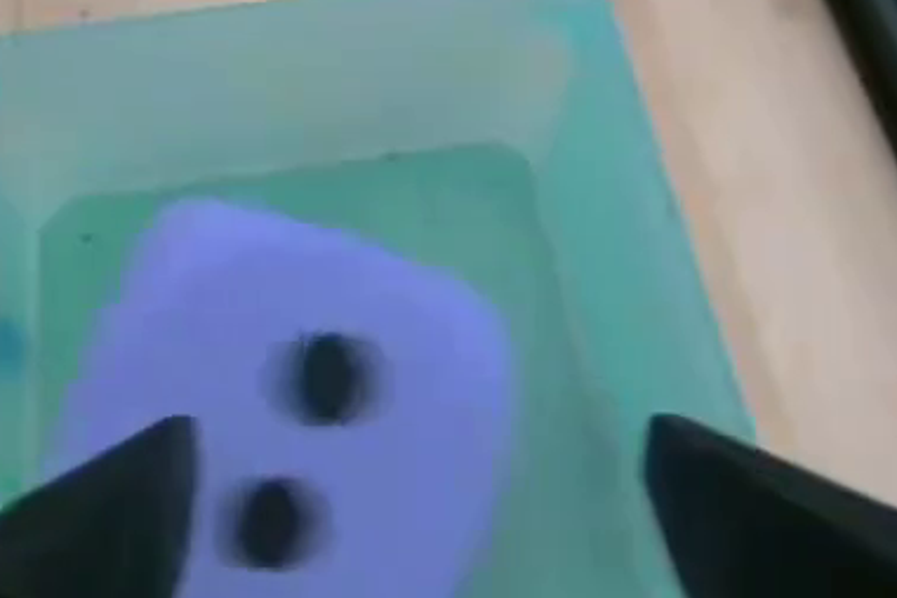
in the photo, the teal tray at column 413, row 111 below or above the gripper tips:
above
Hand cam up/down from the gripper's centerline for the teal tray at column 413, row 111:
up
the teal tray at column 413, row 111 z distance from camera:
253 mm
